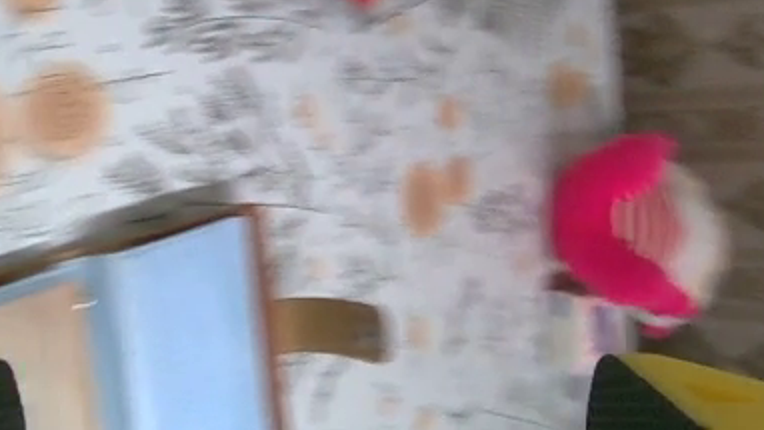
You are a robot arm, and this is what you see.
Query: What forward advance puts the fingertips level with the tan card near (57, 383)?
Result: 9.4 cm
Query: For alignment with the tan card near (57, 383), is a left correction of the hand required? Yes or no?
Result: Yes
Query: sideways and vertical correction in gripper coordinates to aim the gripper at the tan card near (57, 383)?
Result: 6.8 cm left; 9.4 cm down
